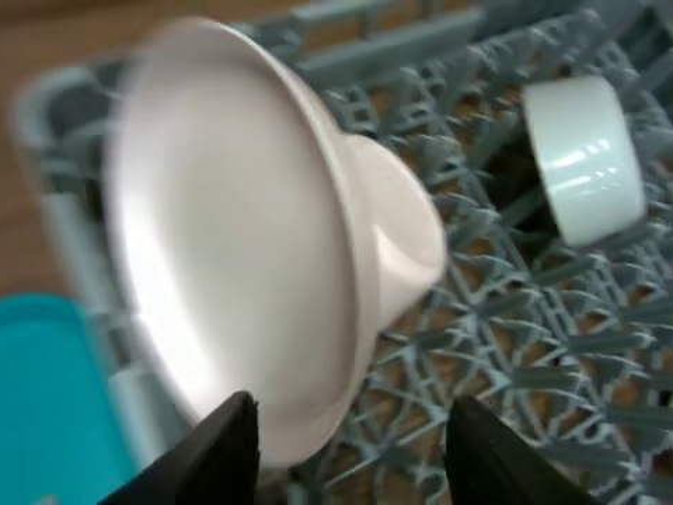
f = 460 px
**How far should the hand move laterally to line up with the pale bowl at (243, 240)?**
Left by 4.7 cm

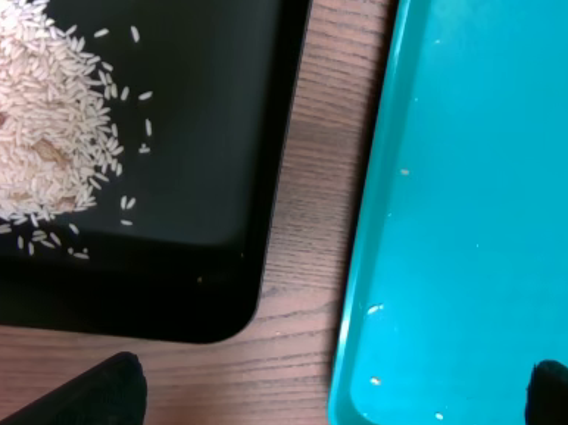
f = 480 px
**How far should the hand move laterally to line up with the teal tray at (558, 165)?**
Right by 11.3 cm

